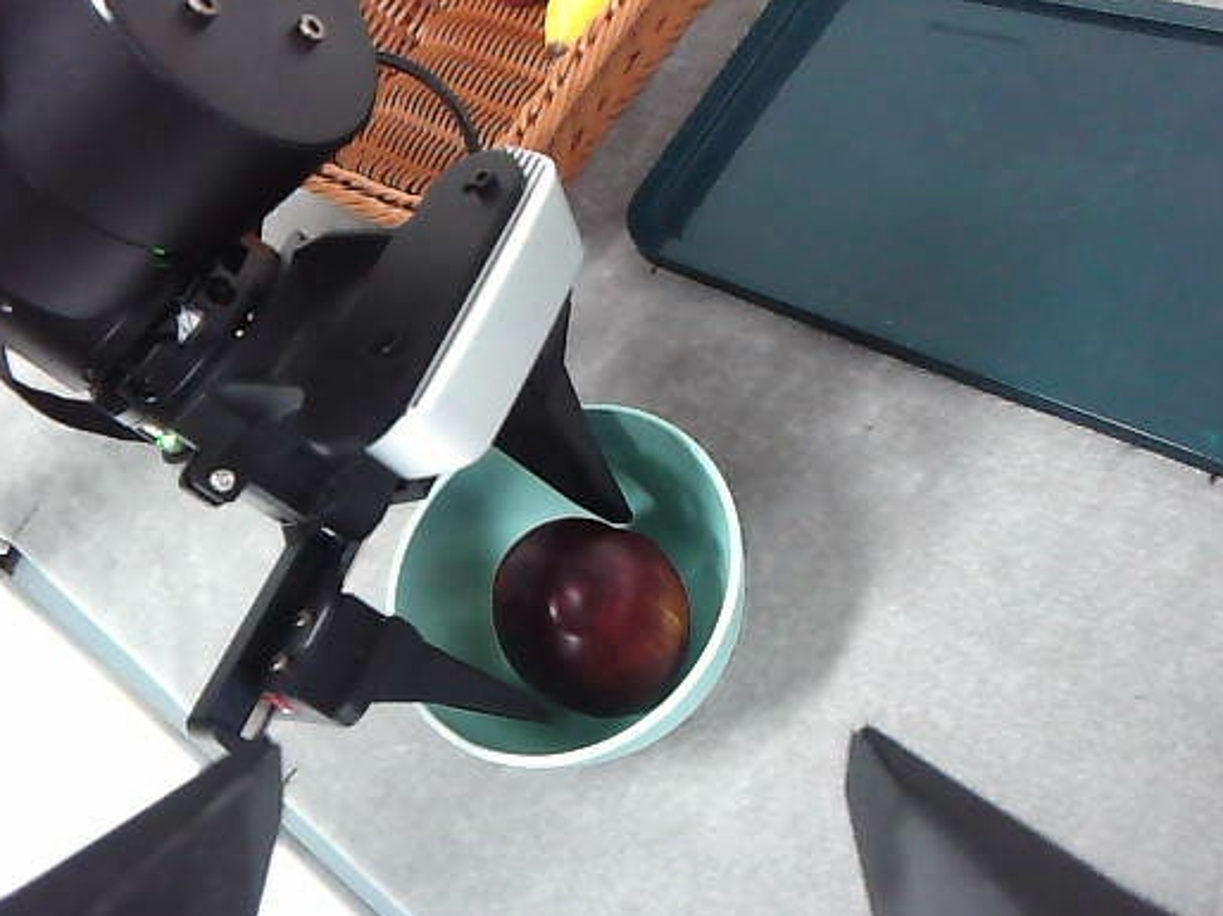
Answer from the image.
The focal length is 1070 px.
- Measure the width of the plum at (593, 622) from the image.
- 2.4 inches
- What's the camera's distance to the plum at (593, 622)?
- 12.2 inches
